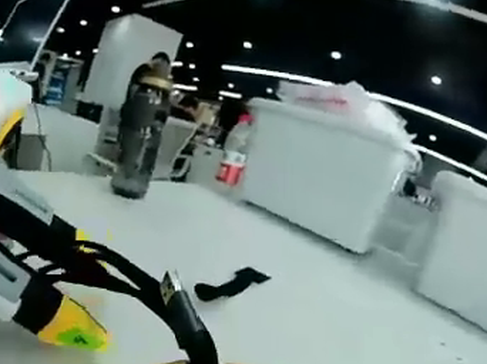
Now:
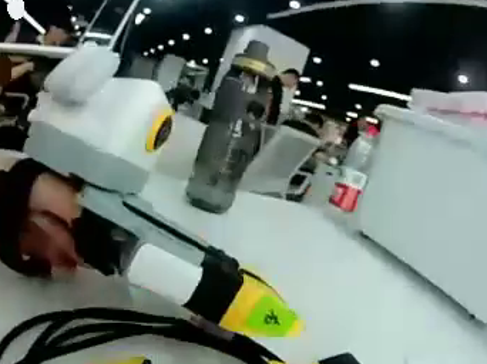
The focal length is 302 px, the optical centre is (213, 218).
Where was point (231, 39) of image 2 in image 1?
[105, 30]
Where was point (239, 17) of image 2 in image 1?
[115, 8]
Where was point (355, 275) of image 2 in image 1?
[247, 230]
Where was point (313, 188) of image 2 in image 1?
[195, 168]
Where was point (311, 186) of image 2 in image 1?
[191, 167]
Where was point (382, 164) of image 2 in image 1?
[259, 145]
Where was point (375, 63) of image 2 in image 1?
[248, 44]
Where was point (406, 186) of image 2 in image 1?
[278, 161]
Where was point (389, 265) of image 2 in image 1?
[272, 222]
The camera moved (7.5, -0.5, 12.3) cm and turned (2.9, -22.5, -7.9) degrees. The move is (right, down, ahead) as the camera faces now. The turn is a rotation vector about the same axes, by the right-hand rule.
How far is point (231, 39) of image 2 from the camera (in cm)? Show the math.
In image 1: (105, 30)
Lens distortion: too large to triangulate
Depth ≈ 493.7 cm
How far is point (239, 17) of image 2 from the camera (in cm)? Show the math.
In image 1: (115, 8)
Lens distortion: too large to triangulate
Depth ≈ 452.1 cm
